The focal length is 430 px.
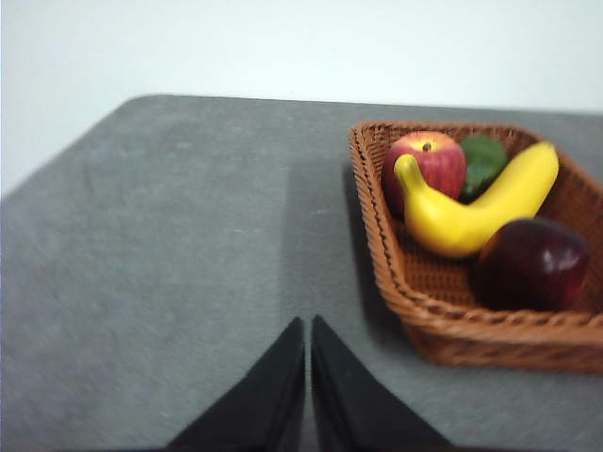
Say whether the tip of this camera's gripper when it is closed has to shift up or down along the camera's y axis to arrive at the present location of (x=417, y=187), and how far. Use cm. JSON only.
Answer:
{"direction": "up", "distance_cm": 5.6}

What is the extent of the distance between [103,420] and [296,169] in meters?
0.319

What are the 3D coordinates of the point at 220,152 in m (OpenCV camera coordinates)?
(-0.105, -0.089, 0.512)

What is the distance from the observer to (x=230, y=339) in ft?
0.883

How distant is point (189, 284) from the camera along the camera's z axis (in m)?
0.309

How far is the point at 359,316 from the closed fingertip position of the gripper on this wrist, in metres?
0.174

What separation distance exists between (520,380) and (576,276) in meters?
0.070

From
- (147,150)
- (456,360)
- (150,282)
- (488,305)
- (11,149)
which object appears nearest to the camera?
(456,360)

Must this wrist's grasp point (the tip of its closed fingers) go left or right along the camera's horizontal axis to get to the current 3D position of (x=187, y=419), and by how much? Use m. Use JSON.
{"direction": "left", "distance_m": 0.064}

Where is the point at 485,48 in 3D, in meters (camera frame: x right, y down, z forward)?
(0.270, -0.272, 0.656)

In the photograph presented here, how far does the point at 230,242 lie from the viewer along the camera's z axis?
0.356 m

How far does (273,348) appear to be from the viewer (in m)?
0.101

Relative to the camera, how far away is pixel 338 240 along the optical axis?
0.367m

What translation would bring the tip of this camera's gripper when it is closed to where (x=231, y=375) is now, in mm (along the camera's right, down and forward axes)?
(-45, 56, 124)

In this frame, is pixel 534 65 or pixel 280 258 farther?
pixel 534 65

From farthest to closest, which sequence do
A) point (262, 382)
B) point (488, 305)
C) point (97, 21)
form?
point (97, 21)
point (488, 305)
point (262, 382)

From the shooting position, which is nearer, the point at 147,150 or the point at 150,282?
the point at 150,282

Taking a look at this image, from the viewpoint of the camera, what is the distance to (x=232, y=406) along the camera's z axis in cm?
7.8

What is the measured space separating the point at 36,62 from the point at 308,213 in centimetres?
54.5

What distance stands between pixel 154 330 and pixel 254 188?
200mm

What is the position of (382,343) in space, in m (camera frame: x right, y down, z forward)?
(0.047, 0.074, 0.272)

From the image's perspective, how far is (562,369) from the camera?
0.839ft

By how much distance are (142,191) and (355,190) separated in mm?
212

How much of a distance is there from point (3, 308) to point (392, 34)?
59.4cm

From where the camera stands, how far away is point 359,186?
0.322 m

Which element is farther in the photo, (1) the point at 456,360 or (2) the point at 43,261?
(2) the point at 43,261

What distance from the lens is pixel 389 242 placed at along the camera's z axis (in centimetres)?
25.6
